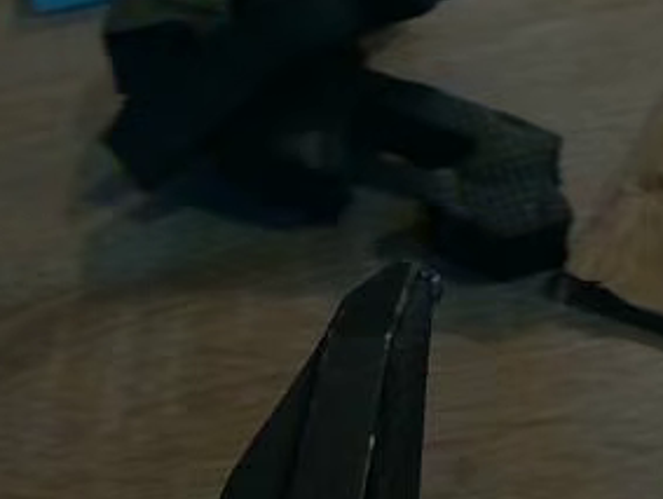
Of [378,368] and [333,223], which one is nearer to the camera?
[378,368]

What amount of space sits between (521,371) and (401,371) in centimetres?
10.3

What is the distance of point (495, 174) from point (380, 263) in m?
0.033

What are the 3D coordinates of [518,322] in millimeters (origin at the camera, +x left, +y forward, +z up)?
(-39, 199, -15)

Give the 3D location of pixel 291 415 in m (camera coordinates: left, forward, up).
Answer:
(0.003, 0.085, -0.014)

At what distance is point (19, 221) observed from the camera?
0.838ft

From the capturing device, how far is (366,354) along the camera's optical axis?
88 mm

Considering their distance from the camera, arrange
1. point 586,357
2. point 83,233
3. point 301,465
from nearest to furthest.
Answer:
point 301,465
point 586,357
point 83,233

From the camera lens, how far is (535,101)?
0.260 m

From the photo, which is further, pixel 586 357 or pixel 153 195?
pixel 153 195

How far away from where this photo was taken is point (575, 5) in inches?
11.47

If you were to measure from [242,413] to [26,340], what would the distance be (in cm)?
5.7

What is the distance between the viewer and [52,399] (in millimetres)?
211

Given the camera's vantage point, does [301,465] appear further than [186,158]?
No

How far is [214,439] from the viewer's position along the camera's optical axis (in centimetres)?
19.4

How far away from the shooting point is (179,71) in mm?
232

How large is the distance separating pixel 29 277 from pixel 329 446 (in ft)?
0.574

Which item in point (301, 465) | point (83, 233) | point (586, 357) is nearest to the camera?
point (301, 465)

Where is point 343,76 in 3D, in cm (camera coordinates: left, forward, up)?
(-0.3, 22.9, 4.1)

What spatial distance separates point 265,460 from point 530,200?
134 mm

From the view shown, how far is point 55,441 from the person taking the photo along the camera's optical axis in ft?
0.667

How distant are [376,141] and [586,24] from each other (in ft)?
0.321

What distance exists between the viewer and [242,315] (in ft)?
0.712
